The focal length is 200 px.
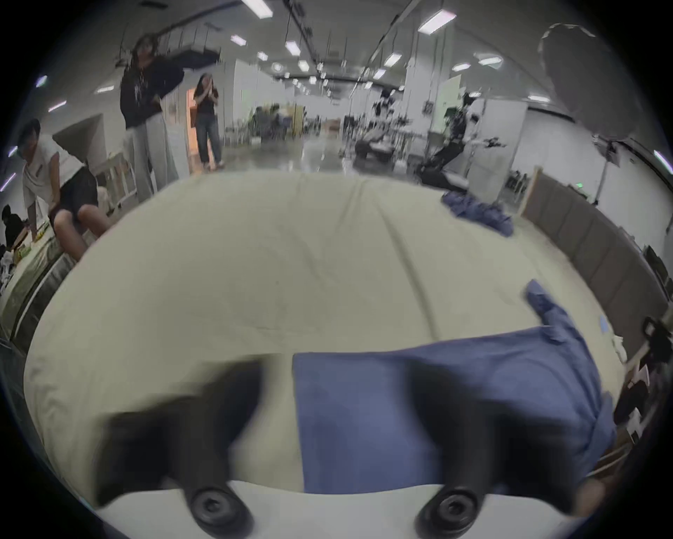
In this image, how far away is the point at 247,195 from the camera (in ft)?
1.789

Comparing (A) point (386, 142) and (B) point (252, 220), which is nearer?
(B) point (252, 220)

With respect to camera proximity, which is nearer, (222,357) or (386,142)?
(222,357)

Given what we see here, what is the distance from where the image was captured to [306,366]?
198 millimetres

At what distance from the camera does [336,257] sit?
0.352 metres

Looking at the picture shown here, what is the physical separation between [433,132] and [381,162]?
1187 millimetres

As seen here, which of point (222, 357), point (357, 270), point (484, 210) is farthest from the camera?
point (484, 210)

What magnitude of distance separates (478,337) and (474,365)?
59 mm

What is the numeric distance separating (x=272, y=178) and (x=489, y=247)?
79.0 cm

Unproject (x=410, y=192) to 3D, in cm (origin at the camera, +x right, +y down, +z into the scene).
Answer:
(30.4, -31.9, 73.9)

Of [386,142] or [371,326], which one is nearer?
[371,326]

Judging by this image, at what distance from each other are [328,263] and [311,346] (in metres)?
0.157

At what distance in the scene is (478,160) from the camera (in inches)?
93.45

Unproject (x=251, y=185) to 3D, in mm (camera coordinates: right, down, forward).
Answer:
(-301, -301, 622)

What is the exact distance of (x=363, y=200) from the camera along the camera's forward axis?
0.588 metres

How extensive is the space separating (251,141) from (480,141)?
5.624m

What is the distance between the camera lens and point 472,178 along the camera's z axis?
8.588 ft

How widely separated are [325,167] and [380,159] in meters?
1.407

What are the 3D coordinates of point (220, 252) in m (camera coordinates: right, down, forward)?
(-0.219, -0.034, 0.333)

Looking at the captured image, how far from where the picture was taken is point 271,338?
0.726 feet

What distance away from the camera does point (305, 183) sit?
0.659 meters

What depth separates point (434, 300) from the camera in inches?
11.64

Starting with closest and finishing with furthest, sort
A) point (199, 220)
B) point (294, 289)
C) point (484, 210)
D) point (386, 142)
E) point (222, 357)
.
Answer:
1. point (222, 357)
2. point (294, 289)
3. point (199, 220)
4. point (484, 210)
5. point (386, 142)
